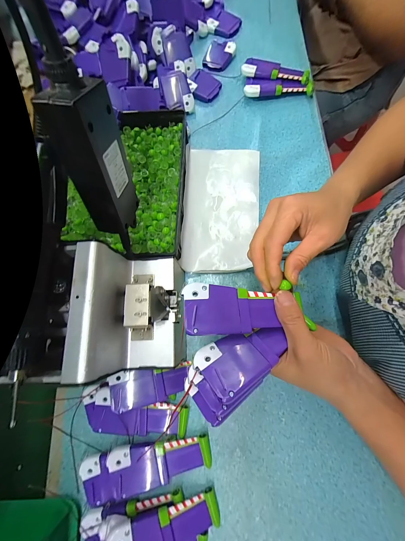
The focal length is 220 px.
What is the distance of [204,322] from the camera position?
0.207 m

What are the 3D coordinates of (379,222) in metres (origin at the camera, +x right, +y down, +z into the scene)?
(0.182, -0.050, 0.225)

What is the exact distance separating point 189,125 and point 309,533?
605 millimetres

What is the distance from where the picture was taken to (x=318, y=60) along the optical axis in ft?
2.062

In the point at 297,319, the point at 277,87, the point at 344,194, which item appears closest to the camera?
the point at 297,319

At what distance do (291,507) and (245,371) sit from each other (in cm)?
21.0

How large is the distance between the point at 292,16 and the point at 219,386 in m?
0.737

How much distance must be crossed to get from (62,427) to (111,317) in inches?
7.95

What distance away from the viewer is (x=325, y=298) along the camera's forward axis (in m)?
0.311

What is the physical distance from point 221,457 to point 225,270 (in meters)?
0.241

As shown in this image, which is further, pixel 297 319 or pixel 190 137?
pixel 190 137

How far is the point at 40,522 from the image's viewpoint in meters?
0.259

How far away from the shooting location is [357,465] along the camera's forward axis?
262 millimetres

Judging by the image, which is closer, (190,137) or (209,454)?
(209,454)

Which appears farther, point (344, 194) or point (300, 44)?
point (300, 44)

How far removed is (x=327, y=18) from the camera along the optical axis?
560 millimetres

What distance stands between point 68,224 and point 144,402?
0.899 feet

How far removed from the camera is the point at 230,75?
1.394 ft

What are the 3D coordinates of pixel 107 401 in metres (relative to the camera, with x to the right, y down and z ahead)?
(-0.122, 0.168, 0.281)

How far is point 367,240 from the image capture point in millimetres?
232

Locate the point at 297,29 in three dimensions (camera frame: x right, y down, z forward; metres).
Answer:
(0.200, -0.504, 0.459)

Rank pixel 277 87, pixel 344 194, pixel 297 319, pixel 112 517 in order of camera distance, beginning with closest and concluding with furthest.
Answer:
pixel 297 319 < pixel 344 194 < pixel 112 517 < pixel 277 87

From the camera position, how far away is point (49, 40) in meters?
0.128
